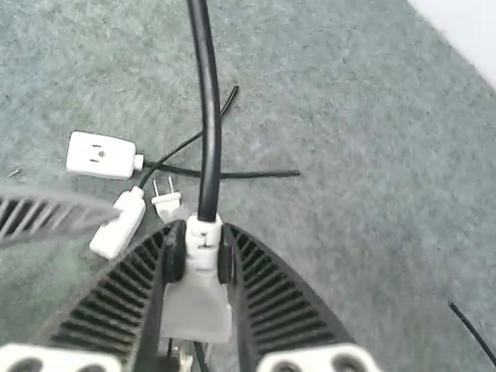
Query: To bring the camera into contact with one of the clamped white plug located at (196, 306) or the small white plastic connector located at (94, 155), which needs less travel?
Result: The clamped white plug.
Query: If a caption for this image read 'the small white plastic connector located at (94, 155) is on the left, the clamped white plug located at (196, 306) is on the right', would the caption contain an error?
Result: No.
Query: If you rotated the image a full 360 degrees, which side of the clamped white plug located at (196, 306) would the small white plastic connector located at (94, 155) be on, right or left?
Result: Left.
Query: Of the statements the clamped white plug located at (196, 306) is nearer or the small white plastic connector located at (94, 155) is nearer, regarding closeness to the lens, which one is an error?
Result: The small white plastic connector is nearer.
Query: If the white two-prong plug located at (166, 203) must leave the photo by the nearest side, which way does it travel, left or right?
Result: Left.
